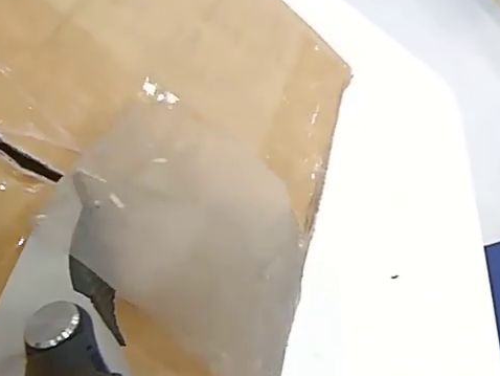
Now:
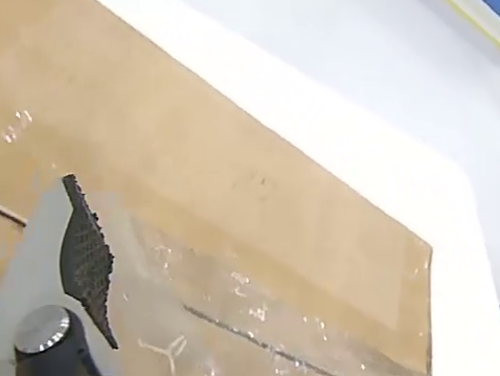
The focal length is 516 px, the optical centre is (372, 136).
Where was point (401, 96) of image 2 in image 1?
[388, 33]
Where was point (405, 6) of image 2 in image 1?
out of view
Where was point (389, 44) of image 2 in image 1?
out of view
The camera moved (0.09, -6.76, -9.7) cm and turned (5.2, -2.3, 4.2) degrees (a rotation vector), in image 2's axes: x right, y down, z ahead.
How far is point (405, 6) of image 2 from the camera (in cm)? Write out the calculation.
Same point in image 1: out of view, so can't triangulate
Depth ≈ 280.9 cm
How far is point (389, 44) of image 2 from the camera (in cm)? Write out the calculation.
Same point in image 1: out of view, so can't triangulate
Depth ≈ 243.3 cm
